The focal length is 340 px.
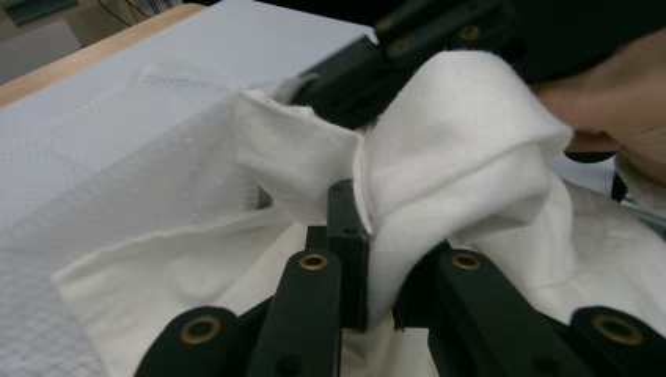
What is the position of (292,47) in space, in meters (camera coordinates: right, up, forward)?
(-0.046, 0.160, 0.386)

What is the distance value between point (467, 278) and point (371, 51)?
0.297 feet

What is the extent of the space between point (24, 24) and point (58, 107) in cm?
115.9

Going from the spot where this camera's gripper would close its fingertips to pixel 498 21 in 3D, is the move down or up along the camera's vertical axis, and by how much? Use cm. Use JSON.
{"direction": "up", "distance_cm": 6.3}

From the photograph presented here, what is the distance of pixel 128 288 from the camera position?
0.19 meters

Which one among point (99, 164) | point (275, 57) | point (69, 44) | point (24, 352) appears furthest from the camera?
point (69, 44)

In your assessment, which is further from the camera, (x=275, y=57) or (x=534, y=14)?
(x=275, y=57)

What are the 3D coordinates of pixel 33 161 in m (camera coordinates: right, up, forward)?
(-0.239, 0.022, 0.270)

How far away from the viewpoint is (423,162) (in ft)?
0.26

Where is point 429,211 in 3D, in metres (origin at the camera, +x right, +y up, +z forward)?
(0.021, -0.005, 0.075)

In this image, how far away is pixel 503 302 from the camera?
0.06 meters

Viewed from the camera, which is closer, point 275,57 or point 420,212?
point 420,212

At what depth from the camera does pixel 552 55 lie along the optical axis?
11.2 cm

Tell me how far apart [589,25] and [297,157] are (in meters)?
0.10

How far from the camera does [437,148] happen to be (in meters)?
0.08

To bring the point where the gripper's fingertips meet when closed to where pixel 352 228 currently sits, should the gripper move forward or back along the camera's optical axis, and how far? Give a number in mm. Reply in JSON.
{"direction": "back", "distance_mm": 33}

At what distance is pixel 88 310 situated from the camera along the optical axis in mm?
184

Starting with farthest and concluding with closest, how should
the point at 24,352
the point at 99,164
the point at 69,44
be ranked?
1. the point at 69,44
2. the point at 99,164
3. the point at 24,352

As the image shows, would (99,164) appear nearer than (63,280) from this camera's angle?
No

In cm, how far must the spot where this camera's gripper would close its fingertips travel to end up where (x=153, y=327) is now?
13.9

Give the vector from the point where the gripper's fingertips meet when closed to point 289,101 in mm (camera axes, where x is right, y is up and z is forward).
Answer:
(-25, 39, 8)

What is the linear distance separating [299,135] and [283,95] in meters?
0.02

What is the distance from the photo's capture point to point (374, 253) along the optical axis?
3.16 inches

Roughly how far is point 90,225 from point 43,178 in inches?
2.91

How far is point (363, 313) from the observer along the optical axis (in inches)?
3.24

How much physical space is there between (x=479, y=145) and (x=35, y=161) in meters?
0.33

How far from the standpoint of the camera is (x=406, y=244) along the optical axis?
0.08 meters
